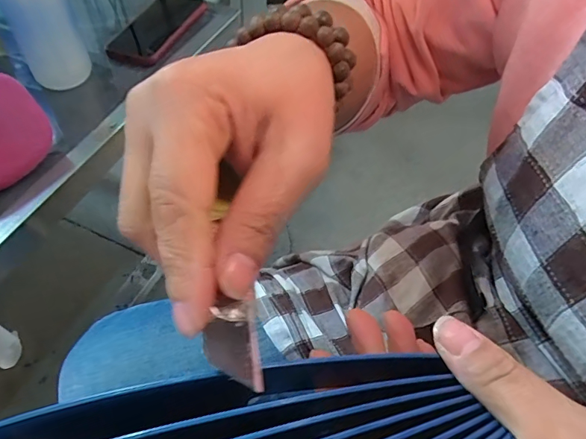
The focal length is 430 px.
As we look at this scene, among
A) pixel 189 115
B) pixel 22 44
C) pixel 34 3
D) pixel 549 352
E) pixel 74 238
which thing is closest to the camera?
pixel 189 115

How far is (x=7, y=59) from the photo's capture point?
56.8cm

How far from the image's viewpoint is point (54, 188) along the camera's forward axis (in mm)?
433

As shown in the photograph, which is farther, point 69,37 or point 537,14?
point 69,37

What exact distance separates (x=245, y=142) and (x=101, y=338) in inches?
10.35

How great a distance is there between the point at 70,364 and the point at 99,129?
271 mm

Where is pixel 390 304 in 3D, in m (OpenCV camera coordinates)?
(0.073, 0.066, 0.340)

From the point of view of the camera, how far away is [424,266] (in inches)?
13.48

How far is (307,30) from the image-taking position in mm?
190

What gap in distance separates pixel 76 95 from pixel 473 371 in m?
0.54

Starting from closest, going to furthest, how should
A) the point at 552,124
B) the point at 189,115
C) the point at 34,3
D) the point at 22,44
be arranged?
the point at 189,115
the point at 552,124
the point at 34,3
the point at 22,44

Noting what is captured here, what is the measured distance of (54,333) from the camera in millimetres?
782

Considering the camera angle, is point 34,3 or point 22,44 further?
point 22,44

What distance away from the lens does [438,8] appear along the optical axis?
0.917 ft

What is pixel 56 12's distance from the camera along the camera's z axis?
501 millimetres

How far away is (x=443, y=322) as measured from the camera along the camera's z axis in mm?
170

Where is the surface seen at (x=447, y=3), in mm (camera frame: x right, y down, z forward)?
(89, -127, 276)

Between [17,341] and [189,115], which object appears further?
[17,341]

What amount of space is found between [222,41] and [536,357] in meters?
0.56

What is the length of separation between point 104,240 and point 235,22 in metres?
0.55

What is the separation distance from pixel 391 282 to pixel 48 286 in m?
0.72

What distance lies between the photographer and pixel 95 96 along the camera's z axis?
1.714 ft

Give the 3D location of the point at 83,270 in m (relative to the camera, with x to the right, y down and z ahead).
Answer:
(-0.427, 0.105, 0.838)
